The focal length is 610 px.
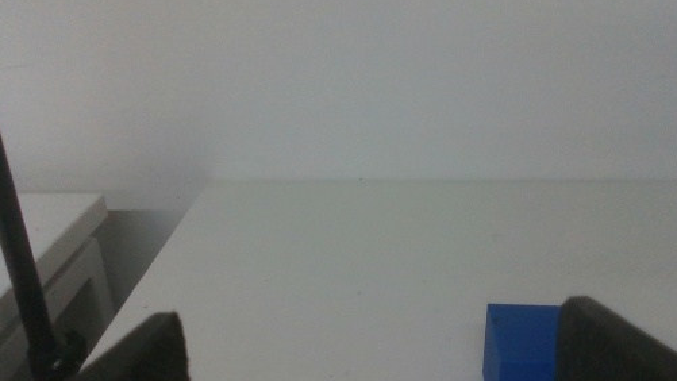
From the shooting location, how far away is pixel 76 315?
658 mm

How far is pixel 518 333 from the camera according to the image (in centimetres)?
32.1

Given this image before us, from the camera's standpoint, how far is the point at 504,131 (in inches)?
24.63

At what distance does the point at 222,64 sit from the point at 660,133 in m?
0.448

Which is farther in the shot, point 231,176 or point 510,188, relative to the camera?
point 231,176

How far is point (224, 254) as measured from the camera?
53.6 cm

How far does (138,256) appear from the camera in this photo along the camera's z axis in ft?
2.429

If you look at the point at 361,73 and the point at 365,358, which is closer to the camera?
the point at 365,358

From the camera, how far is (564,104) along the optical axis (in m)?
0.607

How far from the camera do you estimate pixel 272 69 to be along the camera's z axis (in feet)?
2.043

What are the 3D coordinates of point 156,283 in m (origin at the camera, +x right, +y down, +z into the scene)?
(-0.147, 0.075, 0.499)

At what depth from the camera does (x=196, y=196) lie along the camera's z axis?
2.290 feet

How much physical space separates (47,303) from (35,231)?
0.070 m

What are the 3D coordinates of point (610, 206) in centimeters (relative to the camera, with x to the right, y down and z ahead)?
(26.4, 1.5, 58.6)

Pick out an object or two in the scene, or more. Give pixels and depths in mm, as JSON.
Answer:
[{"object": "blue cube", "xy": [522, 368], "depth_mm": 301}]

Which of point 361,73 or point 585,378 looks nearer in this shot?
point 585,378

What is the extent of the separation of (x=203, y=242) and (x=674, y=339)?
385 mm

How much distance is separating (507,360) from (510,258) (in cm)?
21.4
